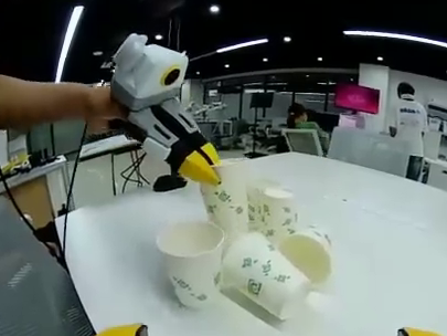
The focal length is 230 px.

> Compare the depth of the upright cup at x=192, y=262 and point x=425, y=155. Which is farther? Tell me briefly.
Point x=425, y=155 is more distant.
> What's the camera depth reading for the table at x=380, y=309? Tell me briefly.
The table at x=380, y=309 sits about 19 centimetres away.
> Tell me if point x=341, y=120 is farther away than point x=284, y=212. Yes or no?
yes
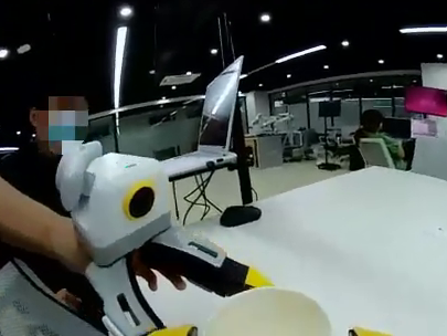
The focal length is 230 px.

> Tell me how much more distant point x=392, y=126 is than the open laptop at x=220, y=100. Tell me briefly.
Roughly 304 centimetres farther from the camera.
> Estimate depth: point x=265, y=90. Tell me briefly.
Roughly 596 centimetres.
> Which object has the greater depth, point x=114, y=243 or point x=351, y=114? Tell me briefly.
point x=351, y=114
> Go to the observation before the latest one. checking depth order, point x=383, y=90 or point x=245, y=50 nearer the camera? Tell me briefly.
Point x=383, y=90 is closest.
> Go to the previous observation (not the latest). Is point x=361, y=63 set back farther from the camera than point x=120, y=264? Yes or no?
yes
